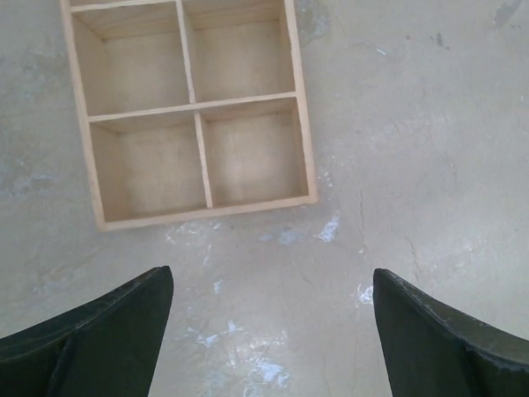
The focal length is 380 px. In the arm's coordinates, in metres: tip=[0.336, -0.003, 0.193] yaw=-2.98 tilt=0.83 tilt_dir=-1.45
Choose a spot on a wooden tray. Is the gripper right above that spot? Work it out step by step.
Wooden tray: pixel (157, 140)
Going straight down, the gripper lands at: (270, 238)
Gap right in the image ≈ -0.095 m
Gap up in the image ≈ 0.082 m
Image right, in the arm's axes = (cos(yaw), sin(yaw)) = (cos(-2.98), sin(-2.98)) = (-0.987, -0.161)
Image up, in the arm's axes = (-sin(yaw), cos(yaw)) = (0.161, -0.987)
Move = gap right × image right + gap up × image up = -0.095 × (-0.987, -0.161) + 0.082 × (0.161, -0.987) = (0.107, -0.066) m
Target = tip + move = (0.336, -0.003) + (0.107, -0.066) = (0.443, -0.069) m
Distance to move = √(0.107² + (-0.066)²) = 0.126 m
Lined up (within 0.02 m)? 0.126 ≥ 0.02, so no
